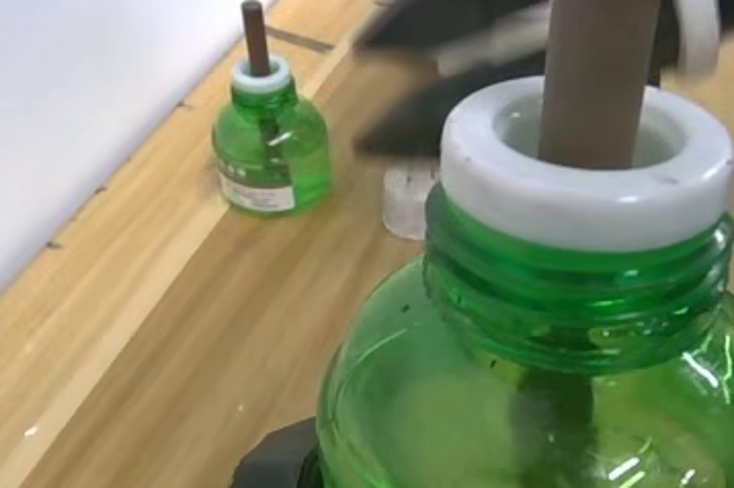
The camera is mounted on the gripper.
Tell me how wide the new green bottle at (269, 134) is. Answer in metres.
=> 0.040m.
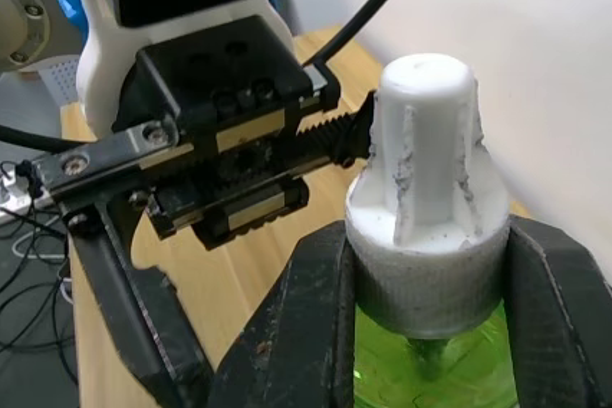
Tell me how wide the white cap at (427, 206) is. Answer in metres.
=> 0.024m.
